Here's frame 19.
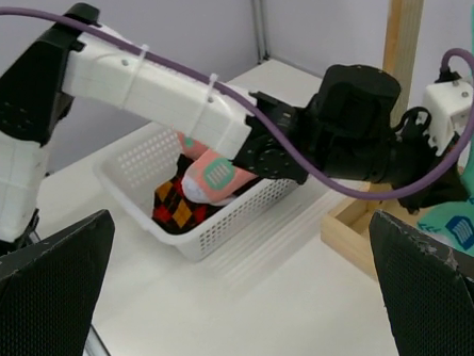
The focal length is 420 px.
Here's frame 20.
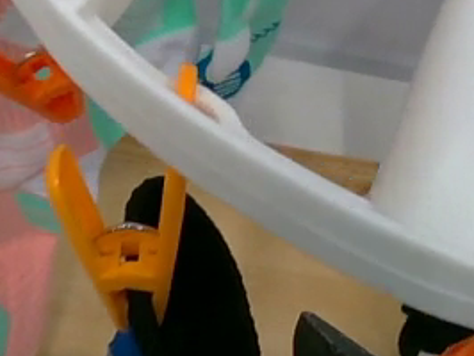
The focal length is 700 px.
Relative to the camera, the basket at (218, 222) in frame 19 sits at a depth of 59.3 centimetres.
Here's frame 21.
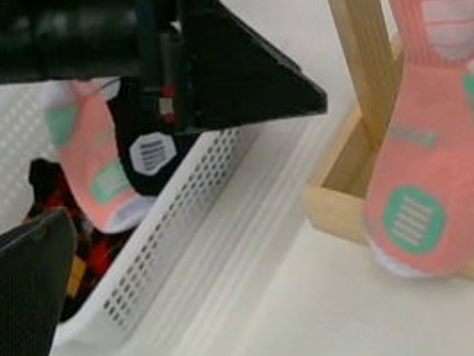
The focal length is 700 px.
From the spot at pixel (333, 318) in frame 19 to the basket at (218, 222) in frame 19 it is 20.0 centimetres.
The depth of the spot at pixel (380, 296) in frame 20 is 65.0 centimetres.
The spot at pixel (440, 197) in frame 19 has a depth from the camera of 47.8 centimetres.
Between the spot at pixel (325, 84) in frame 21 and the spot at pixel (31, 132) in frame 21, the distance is 31.0 centimetres.
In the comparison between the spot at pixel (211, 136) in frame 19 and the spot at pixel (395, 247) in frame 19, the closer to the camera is the spot at pixel (395, 247) in frame 19.
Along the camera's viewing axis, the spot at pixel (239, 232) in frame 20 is 64.0 centimetres out.
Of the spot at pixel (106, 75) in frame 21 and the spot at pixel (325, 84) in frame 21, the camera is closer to the spot at pixel (106, 75) in frame 21.
